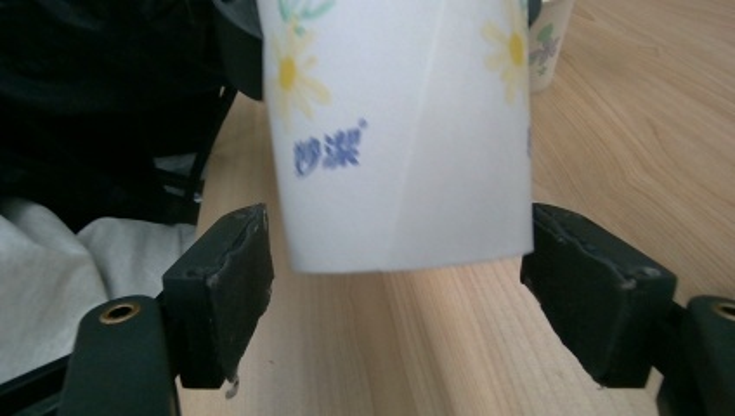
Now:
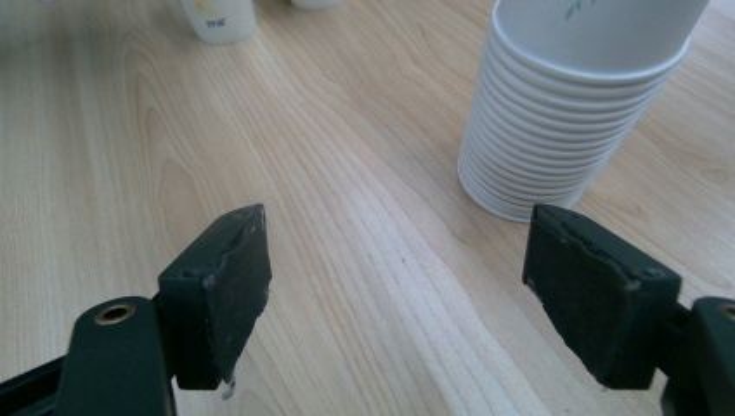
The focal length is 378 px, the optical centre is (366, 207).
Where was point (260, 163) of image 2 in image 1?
[454, 274]
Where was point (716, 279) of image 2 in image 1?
out of view
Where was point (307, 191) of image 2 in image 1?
[508, 321]
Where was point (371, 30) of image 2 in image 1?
[585, 123]
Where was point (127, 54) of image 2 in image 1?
hidden
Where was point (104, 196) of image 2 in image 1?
[300, 279]
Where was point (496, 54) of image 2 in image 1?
out of view
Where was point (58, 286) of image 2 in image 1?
[254, 368]
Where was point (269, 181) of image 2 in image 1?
[463, 297]
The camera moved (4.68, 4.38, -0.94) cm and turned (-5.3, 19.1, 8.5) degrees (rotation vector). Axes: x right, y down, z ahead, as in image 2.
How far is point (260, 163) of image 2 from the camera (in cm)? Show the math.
Same point in image 1: (454, 274)
Lens distortion: small
Corrected for the turn = (454, 274) rotated by (5.3, -19.1, -8.5) degrees = (332, 233)
Disparity in x = 332 - 260 = 72 px
Pixels from centre = 332 - 366 = -34 px
Depth = (focal length × move right - pixels from centre × move ahead) / disparity = (378 × 4.68 - (-34) × (-0.94)) / 72 = (1769.04 - 31.96) / 72 = 1737.08 / 72 = 24.1 cm
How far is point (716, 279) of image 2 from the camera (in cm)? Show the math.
Same point in image 1: out of view, so can't triangulate
Depth by eye ≈ 18.4 cm
